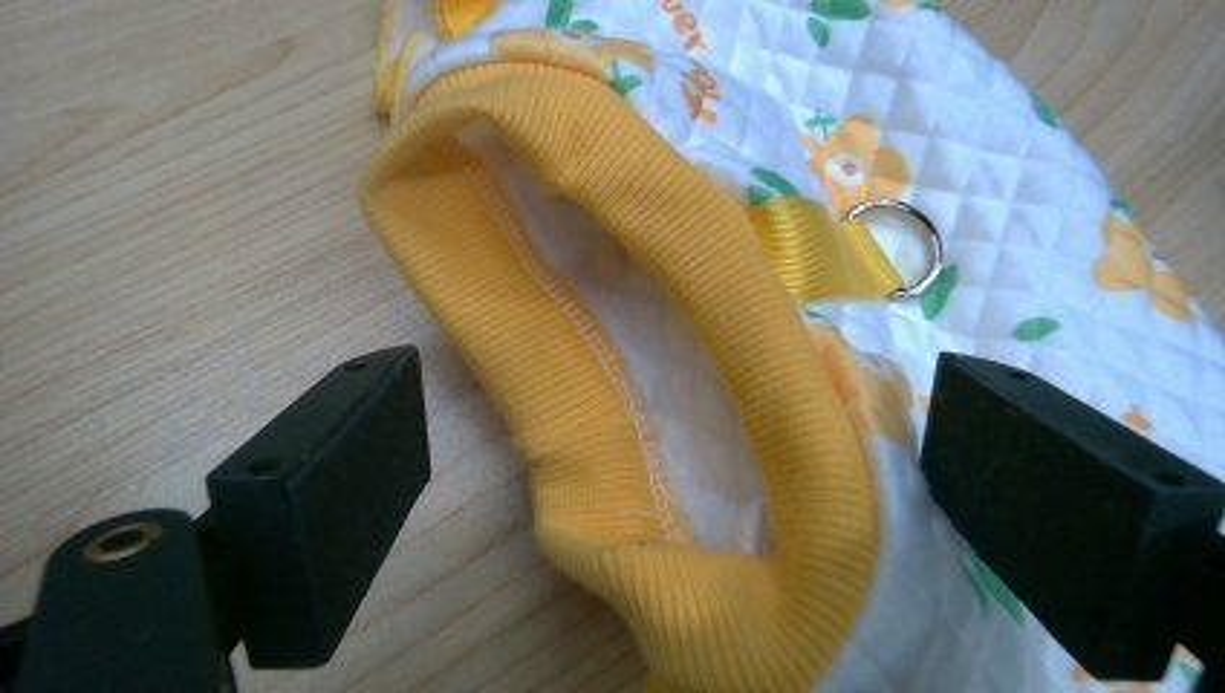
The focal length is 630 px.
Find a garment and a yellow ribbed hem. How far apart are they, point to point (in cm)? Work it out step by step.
Garment: pixel (613, 125), depth ≈ 10.7 cm
Yellow ribbed hem: pixel (741, 619), depth ≈ 8.2 cm
Gap in the image plane ≈ 7.6 cm
Depth gap = 10.7 - 8.2 = 2.5 cm
Total distance = √(gap in the image plane² + depth gap²) = √(7.6² + 2.5²) = 8.0 cm
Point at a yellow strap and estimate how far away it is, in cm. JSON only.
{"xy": [830, 264], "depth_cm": 11.7}
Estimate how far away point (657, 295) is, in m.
0.113
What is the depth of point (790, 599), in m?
0.083
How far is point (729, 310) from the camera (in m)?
0.100
